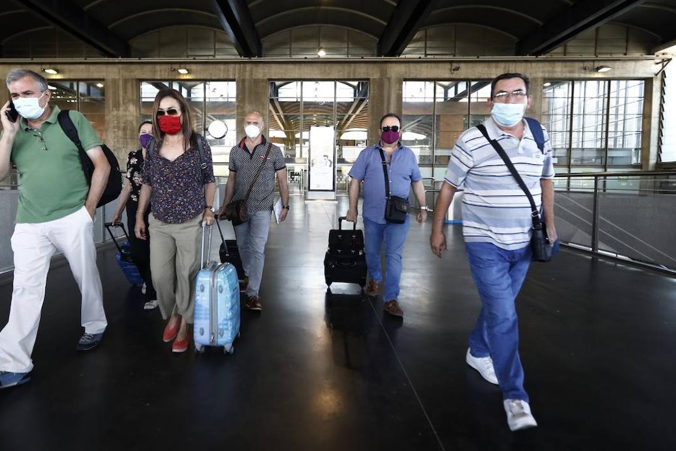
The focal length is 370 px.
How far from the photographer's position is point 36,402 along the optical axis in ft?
6.46

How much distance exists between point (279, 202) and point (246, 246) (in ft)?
1.98

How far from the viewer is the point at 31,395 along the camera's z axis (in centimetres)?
203

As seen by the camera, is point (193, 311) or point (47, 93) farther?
point (193, 311)

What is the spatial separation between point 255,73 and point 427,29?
735 centimetres

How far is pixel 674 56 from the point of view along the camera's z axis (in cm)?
1617

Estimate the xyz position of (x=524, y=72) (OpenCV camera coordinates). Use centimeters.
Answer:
(747, -626, 1567)

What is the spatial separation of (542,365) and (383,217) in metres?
1.63

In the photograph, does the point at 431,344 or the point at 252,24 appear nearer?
the point at 431,344

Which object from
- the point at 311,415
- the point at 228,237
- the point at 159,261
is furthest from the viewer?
the point at 228,237

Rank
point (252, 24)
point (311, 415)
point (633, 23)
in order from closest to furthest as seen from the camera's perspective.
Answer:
point (311, 415) < point (252, 24) < point (633, 23)

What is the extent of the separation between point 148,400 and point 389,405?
1367 mm

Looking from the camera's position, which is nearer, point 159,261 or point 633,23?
point 159,261

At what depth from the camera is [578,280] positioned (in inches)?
204

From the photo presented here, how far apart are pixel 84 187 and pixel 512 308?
2.72m

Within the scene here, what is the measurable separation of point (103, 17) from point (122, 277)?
13.3 meters

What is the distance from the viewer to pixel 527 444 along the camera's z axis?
1.97 m

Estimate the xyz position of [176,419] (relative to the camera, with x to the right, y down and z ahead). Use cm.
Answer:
(-85, 101, 192)

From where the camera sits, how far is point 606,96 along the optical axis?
54.4 ft

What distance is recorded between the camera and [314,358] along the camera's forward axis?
2724mm

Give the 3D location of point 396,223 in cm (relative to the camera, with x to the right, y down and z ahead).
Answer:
(52, -3, 356)

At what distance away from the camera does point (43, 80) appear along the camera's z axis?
210cm

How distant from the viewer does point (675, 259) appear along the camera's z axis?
6.36 m
